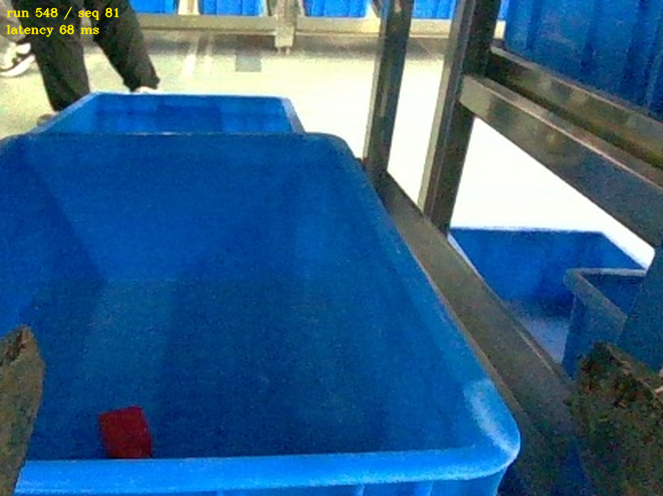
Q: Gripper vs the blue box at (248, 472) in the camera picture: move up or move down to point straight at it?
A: down
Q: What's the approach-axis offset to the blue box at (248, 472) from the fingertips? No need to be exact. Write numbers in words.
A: three inches
